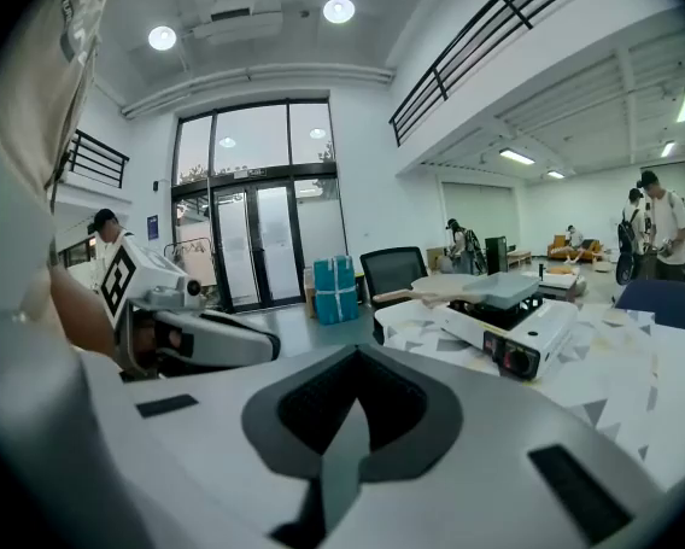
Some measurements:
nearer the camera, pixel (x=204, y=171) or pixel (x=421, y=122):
pixel (x=421, y=122)
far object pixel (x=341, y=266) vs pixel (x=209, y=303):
pixel (x=209, y=303)
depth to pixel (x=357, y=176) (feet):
10.6
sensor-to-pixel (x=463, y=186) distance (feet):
11.5
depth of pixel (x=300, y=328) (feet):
8.2
